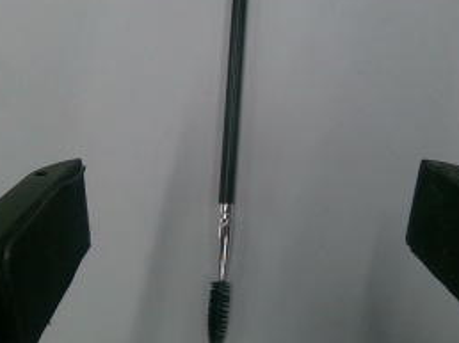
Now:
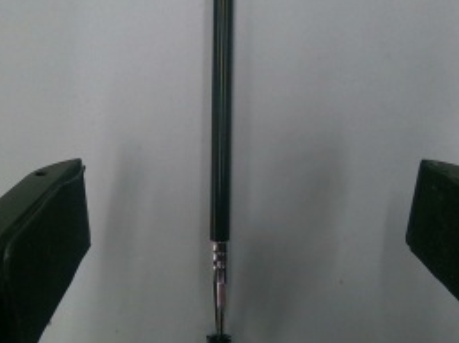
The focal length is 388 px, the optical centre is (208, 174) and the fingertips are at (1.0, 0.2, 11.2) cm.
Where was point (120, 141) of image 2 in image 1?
[135, 131]
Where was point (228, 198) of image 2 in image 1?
[235, 172]
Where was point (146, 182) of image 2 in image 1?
[160, 163]
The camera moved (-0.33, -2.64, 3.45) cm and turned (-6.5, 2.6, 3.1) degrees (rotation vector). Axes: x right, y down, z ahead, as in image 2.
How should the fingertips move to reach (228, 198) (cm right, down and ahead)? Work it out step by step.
Match in image 1: (235, 172)
Lens distortion: small
With the camera's turn undone = (235, 172) rotated by (6.5, -2.6, -3.1) degrees = (216, 127)
Shift in y = 127 − 198 = -71 px
Pixels from centre = 127 − 174 = -47 px
Depth = (focal length × move down − pixels from centre × move ahead) ÷ shift = (388 × (-2.64) − (-47) × 3.45) ÷ (-71) = (-1024.32 − (-162.15)) ÷ (-71) = -862.17 ÷ (-71) = 12.1 cm
Right of the camera = (x − centre x) × depth ÷ focal length = (228 − 208) × 12.1 ÷ 388 = 0.6 cm
Down from the camera = (y − centre y) × depth ÷ focal length = (198 − 174) × 12.1 ÷ 388 = 0.7 cm
From the fingertips = (right, down, depth) − fingertips = (0.6, 0.7, 12.1) − (1.0, 0.2, 11.2) = (-0.4, 0.5, 0.9) cm
Between the fingers? maybe
